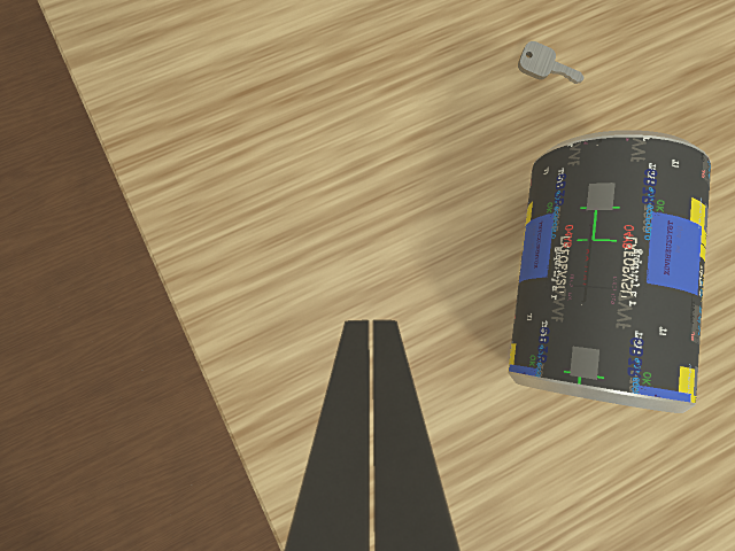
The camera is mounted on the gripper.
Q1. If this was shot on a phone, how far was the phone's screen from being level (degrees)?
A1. 9

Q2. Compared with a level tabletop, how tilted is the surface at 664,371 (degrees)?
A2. 7

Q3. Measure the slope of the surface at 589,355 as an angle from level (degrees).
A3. 36

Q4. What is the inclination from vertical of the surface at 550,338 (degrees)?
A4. 32

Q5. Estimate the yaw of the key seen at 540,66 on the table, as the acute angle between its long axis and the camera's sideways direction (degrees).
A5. 22

